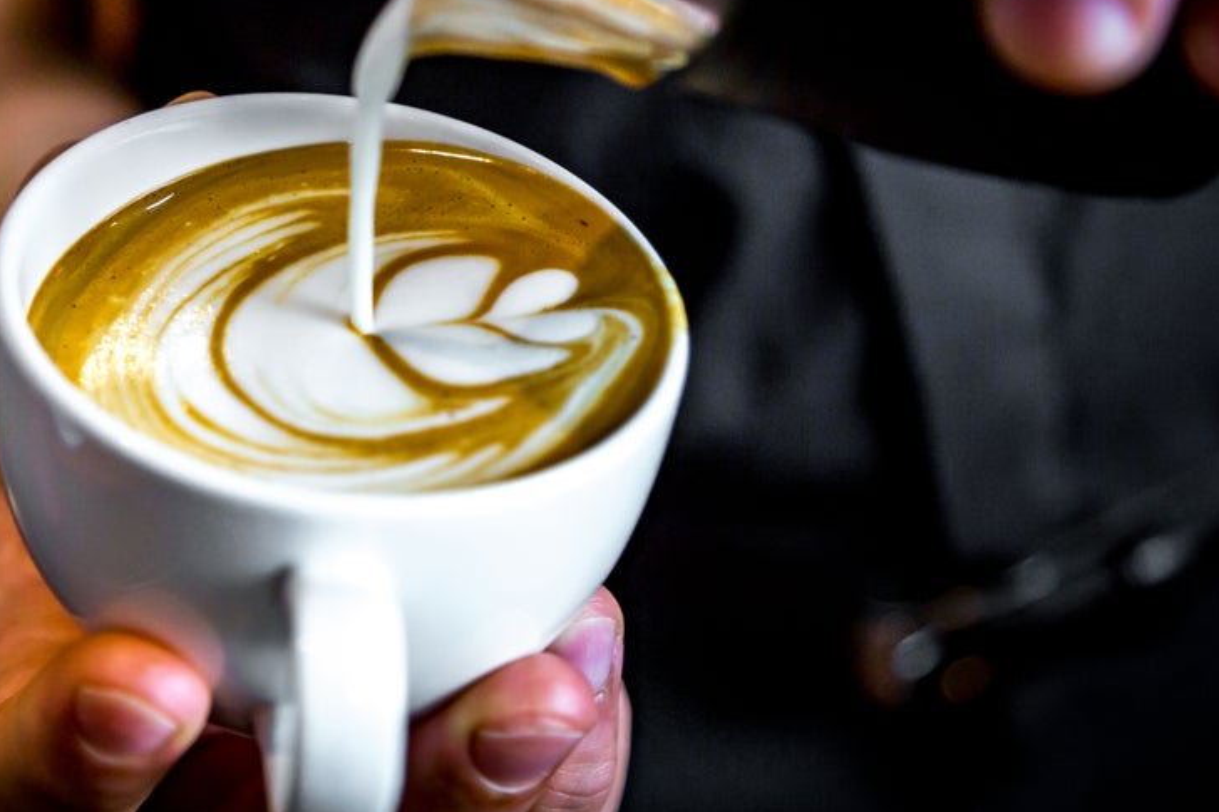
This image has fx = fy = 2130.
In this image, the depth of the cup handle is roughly 27 cm.
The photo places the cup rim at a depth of 28 cm.
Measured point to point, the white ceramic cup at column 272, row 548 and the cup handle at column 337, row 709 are 2 cm apart.
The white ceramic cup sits 28 cm from the camera.
